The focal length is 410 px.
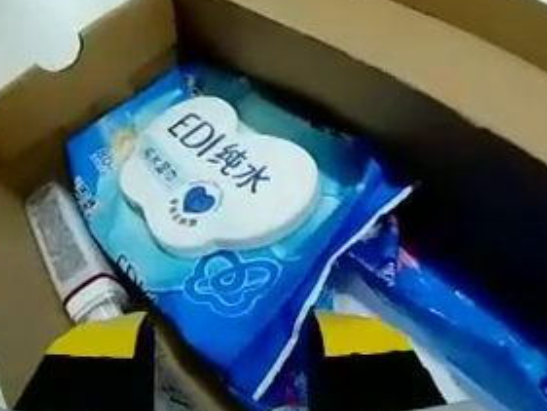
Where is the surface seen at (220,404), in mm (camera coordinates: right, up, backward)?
(-20, -86, -161)

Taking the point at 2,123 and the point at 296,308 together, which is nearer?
the point at 296,308

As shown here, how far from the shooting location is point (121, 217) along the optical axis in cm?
19.0

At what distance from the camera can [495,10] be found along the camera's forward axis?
0.21 meters

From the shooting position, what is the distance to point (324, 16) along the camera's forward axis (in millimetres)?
176

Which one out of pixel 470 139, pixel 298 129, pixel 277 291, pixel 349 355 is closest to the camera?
pixel 349 355

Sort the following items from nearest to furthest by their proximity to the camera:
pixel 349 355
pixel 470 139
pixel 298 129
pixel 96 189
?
1. pixel 349 355
2. pixel 470 139
3. pixel 298 129
4. pixel 96 189

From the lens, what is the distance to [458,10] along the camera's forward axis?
0.743ft

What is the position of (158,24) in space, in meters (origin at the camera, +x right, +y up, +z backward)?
(-0.066, 0.104, -0.214)

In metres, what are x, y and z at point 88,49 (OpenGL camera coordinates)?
(-0.100, 0.083, -0.195)

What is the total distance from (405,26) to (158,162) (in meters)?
0.15

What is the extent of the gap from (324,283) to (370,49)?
0.09 metres

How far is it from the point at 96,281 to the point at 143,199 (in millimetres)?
45

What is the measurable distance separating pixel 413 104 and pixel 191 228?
97 mm

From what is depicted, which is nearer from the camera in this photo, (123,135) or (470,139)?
(470,139)

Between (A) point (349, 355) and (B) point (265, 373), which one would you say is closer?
(A) point (349, 355)

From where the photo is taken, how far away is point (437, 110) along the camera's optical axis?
4.62 inches

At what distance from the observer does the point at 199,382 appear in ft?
0.55

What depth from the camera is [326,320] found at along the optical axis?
106 mm

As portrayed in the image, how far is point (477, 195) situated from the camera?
0.12 meters

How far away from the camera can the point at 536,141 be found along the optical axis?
102 mm

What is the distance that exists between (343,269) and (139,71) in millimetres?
168

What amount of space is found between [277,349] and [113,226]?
10.4cm
